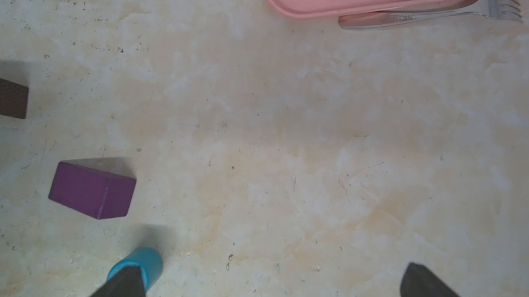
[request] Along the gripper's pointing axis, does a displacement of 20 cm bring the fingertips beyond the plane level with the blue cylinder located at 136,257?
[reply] yes
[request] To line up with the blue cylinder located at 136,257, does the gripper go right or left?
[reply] left
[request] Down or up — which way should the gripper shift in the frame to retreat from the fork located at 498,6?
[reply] down
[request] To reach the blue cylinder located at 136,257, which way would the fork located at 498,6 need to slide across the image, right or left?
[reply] left
